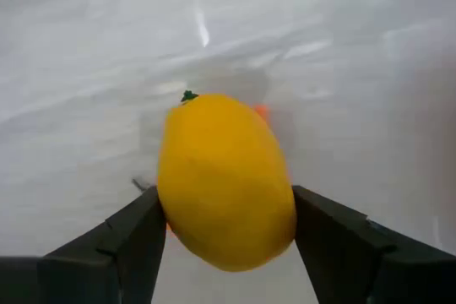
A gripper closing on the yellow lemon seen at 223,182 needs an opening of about 4 centimeters.
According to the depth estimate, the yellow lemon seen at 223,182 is 8 centimeters from the camera.
